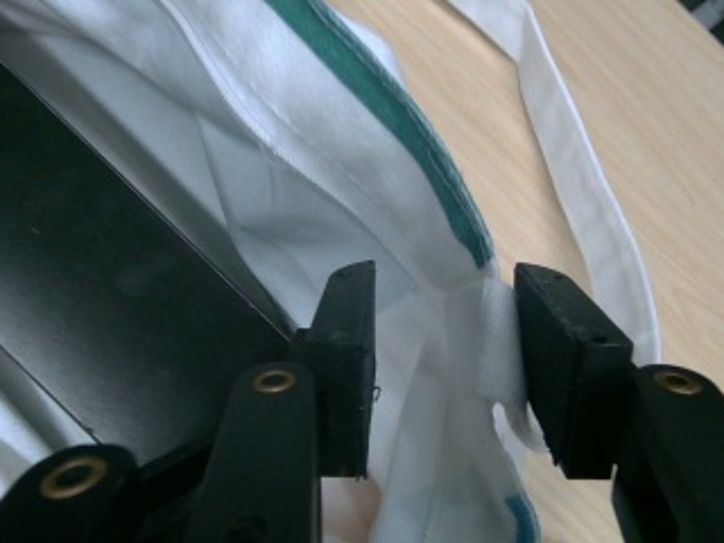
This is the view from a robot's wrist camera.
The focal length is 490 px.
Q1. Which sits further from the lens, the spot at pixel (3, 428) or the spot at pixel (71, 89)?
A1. The spot at pixel (71, 89).

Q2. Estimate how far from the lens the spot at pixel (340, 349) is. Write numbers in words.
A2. Seven centimetres.

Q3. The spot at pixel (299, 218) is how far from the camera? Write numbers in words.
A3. Fourteen centimetres.

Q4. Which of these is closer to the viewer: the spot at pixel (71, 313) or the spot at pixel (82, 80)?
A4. The spot at pixel (71, 313).

